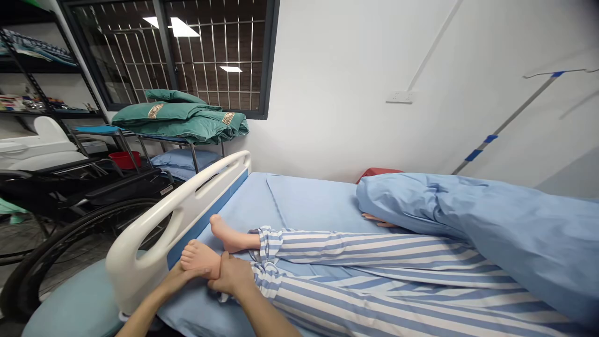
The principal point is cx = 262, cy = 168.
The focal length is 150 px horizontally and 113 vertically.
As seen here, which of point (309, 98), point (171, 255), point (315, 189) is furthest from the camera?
point (309, 98)

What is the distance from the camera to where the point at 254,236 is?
1.559 ft

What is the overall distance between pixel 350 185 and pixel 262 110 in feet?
3.524

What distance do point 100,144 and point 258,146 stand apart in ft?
6.368

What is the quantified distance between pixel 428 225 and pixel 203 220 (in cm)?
80.4

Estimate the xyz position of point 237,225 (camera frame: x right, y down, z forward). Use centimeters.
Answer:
(-10.1, 30.5, 58.0)

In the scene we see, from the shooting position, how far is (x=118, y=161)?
1498 mm

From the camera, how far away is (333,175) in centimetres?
140.3

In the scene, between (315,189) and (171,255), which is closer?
(171,255)

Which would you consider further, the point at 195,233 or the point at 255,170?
the point at 255,170

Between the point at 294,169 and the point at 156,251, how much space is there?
128.6cm

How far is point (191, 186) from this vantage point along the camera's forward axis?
453mm

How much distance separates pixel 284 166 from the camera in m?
1.505

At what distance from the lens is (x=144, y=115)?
1010mm

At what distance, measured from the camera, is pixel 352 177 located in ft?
4.557

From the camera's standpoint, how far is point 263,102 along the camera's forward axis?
4.080ft

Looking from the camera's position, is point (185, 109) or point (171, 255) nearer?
point (171, 255)

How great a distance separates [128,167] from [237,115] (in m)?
1.382

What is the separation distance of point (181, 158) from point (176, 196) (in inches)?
45.39

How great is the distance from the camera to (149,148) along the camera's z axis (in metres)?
1.974

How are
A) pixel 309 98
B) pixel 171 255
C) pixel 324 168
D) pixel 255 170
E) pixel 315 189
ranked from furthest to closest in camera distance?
pixel 255 170 → pixel 324 168 → pixel 309 98 → pixel 315 189 → pixel 171 255

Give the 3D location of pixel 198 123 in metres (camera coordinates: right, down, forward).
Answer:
(-0.414, -0.382, 0.939)

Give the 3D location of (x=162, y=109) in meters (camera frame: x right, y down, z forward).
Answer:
(-0.673, -0.519, 0.981)
